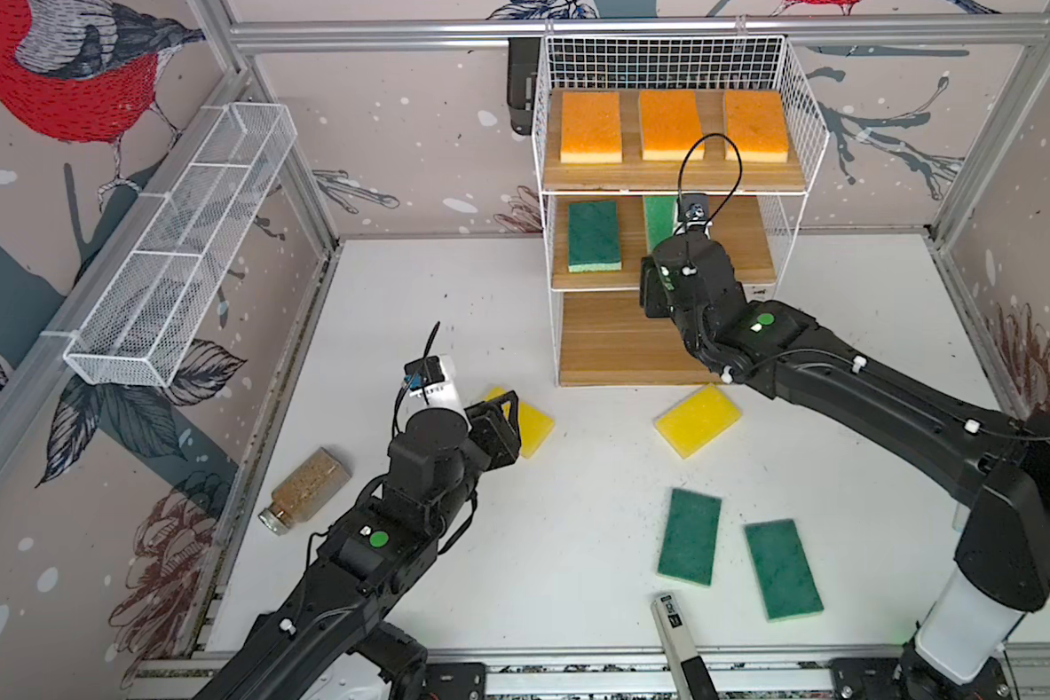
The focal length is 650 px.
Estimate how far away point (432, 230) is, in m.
1.27
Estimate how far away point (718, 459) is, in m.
0.95
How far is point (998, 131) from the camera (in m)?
1.07
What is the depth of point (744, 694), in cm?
75.9
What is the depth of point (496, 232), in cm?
128.0
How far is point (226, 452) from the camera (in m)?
0.96
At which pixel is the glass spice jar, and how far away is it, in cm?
(316, 481), 87.8 cm
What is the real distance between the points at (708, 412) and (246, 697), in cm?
67.2
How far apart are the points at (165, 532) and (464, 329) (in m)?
0.49
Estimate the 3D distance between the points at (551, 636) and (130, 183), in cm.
75.8
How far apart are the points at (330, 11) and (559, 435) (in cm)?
70.0
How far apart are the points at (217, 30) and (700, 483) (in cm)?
94.7
